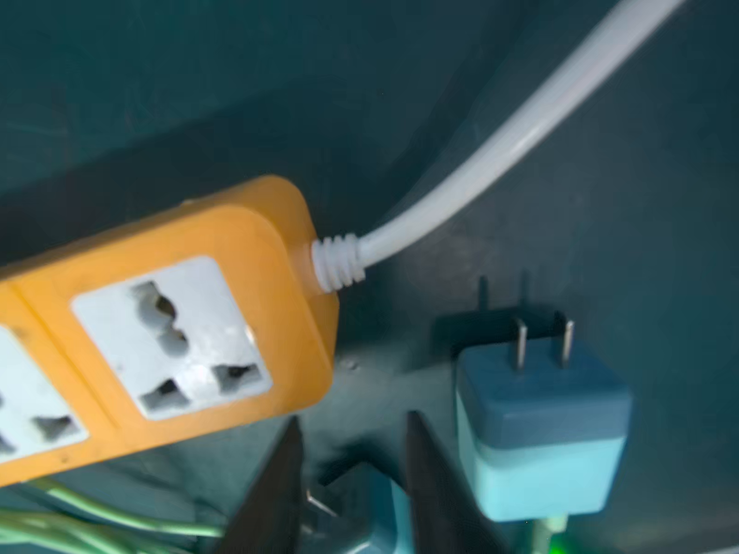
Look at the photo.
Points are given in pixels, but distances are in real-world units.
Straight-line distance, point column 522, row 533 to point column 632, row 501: 5.1 centimeters.
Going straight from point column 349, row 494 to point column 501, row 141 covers 12.1 centimeters.
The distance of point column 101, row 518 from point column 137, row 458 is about 3.8 centimeters.
